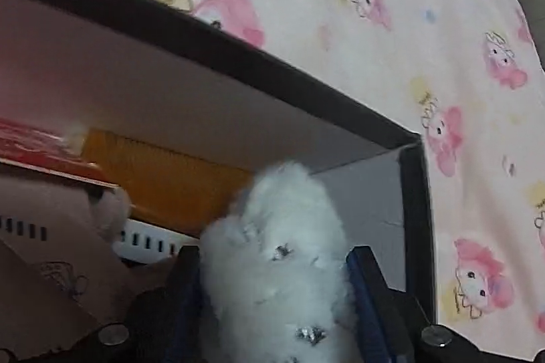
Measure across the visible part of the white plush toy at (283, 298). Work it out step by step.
Real size ~ 3.8 cm
Edge pixels: (205, 309), (350, 290)
Size in the image = sqrt((350 - 205)**2 + (309 - 290)**2) = 146 px
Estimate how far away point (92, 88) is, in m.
0.12
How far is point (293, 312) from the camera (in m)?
0.09
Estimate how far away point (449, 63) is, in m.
0.42
